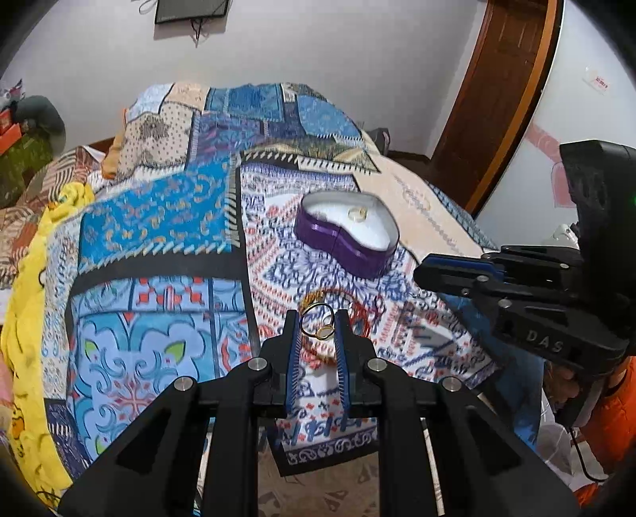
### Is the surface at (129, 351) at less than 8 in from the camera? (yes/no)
Yes

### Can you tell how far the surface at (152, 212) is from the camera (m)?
0.227 m

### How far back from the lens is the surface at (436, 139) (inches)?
76.4 in

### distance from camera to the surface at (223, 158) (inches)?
13.3 in

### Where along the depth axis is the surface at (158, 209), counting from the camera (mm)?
232 mm

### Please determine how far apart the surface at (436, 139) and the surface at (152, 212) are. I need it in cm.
240.2 cm

